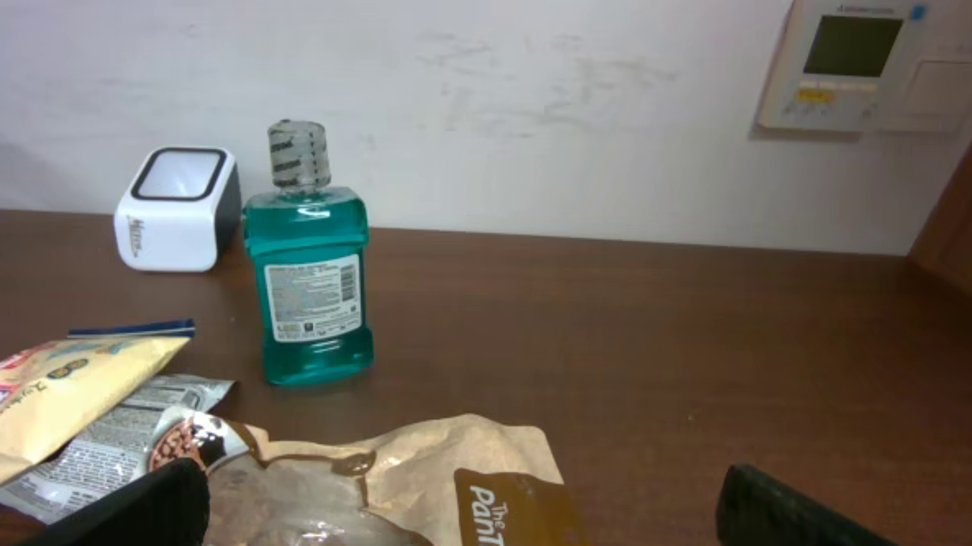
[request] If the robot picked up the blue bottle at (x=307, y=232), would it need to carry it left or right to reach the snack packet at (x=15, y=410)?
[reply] Left.
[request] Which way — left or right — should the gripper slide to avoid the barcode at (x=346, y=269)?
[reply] Right.
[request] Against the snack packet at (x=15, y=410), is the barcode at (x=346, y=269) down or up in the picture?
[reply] Up.
